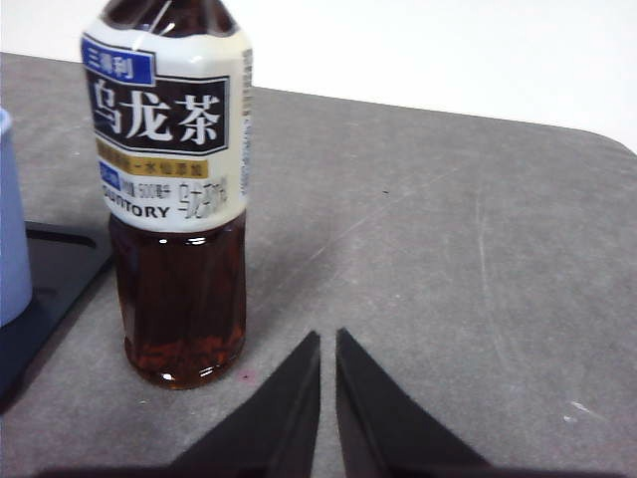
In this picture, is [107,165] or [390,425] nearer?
[390,425]

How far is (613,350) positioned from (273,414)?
0.306m

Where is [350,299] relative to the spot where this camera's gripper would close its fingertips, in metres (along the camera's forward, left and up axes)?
(0.189, -0.016, -0.013)

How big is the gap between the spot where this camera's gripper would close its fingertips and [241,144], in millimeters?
94

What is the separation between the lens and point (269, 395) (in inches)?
3.37

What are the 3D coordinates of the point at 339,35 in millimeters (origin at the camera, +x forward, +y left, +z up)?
(633, -19, 284)

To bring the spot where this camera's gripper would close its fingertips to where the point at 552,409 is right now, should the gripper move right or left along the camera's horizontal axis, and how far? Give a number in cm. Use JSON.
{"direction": "right", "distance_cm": 12.8}

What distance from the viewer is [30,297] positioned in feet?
0.862

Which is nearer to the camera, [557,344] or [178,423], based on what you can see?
[178,423]

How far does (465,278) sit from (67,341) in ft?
0.891

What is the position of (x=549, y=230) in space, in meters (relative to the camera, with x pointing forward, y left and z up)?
(0.429, -0.212, 0.007)

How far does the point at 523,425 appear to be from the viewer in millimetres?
245

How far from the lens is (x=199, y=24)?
15.1 centimetres

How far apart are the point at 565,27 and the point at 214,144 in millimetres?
627

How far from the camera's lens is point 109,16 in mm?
148

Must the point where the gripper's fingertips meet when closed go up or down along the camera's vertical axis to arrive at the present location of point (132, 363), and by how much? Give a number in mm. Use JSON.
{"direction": "down", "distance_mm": 35}

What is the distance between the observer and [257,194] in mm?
415

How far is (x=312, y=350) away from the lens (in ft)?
0.349

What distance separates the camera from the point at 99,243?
0.315 meters

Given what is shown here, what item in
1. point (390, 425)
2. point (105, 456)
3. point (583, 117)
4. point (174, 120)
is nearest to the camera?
point (390, 425)

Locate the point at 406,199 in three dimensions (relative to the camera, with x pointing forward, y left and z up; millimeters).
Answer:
(444, -79, 38)

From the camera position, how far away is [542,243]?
40.7 centimetres

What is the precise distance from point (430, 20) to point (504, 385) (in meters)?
0.521

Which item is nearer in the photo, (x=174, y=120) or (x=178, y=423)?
(x=174, y=120)

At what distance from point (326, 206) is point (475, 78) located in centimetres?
38.2

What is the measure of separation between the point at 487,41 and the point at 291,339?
54.3cm

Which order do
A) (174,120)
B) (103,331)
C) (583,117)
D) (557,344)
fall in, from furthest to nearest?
1. (583,117)
2. (557,344)
3. (103,331)
4. (174,120)
